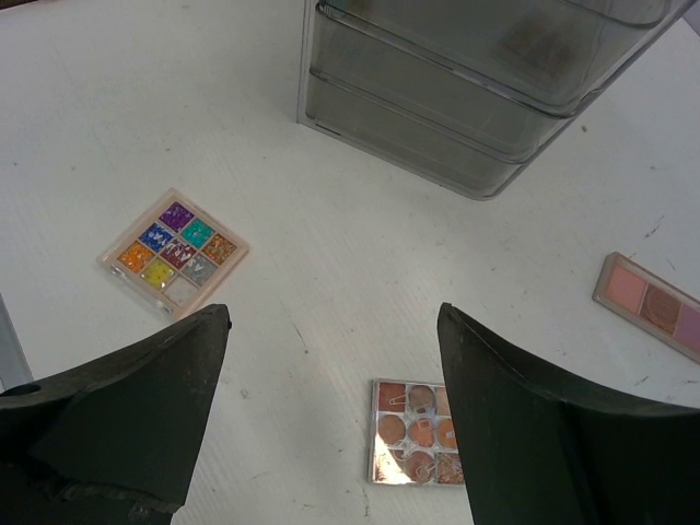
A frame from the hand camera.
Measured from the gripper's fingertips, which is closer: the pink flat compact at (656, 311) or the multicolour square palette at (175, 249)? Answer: the multicolour square palette
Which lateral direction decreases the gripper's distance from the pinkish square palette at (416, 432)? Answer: right
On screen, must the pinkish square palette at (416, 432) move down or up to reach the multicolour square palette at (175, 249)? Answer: up
